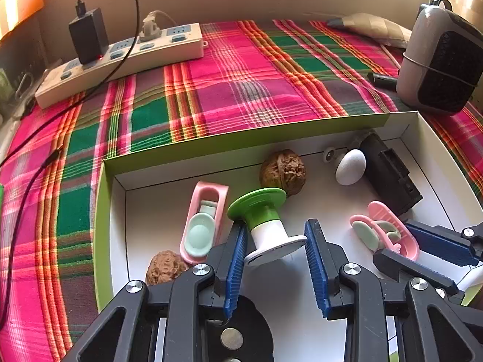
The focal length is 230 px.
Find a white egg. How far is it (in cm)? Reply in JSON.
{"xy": [350, 167], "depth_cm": 13.8}
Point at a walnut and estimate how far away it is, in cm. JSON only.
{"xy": [165, 268], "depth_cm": 8.5}
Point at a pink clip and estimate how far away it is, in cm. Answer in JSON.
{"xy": [203, 224], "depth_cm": 10.5}
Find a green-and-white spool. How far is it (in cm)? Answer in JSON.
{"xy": [266, 225], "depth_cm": 10.5}
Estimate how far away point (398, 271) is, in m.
0.099
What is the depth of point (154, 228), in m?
0.120
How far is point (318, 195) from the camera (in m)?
0.146
